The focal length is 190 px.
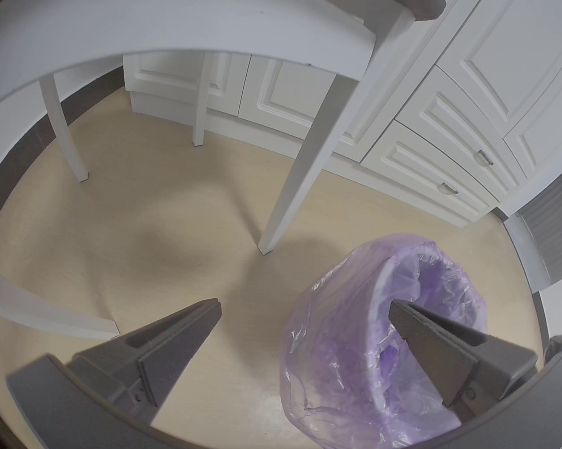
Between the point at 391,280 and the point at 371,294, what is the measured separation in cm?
3.3

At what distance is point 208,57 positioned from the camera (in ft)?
0.979

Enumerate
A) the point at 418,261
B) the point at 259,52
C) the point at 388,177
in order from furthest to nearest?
the point at 388,177
the point at 418,261
the point at 259,52

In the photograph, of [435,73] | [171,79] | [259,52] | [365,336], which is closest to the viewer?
[259,52]

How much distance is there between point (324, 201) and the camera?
0.537m

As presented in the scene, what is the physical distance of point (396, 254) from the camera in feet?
0.569

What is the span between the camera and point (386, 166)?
535 millimetres

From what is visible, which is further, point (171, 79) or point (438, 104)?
point (171, 79)

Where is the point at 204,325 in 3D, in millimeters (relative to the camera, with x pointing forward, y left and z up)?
(82, 37, -48)

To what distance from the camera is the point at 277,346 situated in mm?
312

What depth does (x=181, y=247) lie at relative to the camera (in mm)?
353

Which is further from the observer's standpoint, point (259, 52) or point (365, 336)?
point (365, 336)

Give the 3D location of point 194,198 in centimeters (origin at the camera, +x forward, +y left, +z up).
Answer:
(41.7, 20.3, 5.7)

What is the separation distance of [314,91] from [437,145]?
16.13 inches

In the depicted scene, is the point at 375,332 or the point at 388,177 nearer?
the point at 375,332

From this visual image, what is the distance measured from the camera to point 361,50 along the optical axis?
89 mm

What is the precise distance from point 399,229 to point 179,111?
2.728ft

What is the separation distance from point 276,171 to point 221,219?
23.1cm

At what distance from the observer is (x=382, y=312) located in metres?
0.141

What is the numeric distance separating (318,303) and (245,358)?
213 mm

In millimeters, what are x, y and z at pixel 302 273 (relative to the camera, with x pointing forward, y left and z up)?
(401, -45, -107)

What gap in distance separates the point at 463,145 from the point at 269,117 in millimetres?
617

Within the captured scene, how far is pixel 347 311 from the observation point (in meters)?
0.148
